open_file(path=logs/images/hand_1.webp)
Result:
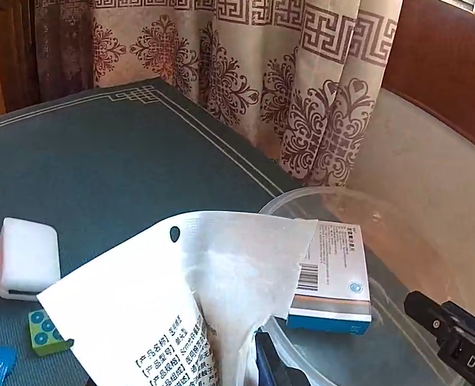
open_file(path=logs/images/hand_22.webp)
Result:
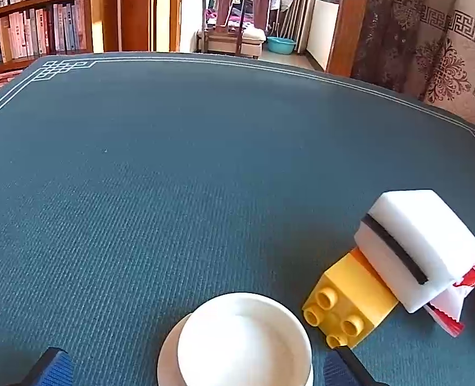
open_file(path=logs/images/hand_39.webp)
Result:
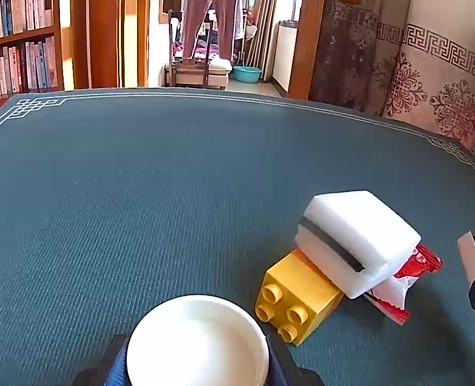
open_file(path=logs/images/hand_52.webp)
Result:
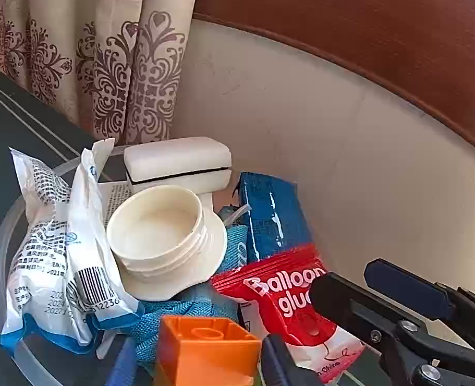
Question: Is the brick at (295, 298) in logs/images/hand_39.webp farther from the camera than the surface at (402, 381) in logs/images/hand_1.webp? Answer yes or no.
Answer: No

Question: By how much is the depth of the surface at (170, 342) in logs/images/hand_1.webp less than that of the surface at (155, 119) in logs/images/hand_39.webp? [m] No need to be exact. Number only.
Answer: 0.27

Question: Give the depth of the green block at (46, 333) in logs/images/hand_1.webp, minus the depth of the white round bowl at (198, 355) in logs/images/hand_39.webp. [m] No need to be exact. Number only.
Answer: 0.07

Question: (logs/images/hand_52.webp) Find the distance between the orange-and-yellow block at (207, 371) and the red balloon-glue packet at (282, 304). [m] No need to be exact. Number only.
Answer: 0.05

